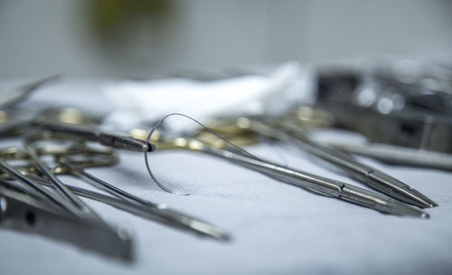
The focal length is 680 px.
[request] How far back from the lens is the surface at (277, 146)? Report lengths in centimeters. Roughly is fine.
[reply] 30
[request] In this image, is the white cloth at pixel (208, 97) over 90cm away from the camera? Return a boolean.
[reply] False
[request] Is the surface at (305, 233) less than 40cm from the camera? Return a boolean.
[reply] True
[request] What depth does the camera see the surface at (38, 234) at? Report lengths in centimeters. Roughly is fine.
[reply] 19
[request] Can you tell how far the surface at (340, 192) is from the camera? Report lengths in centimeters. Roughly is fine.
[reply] 22
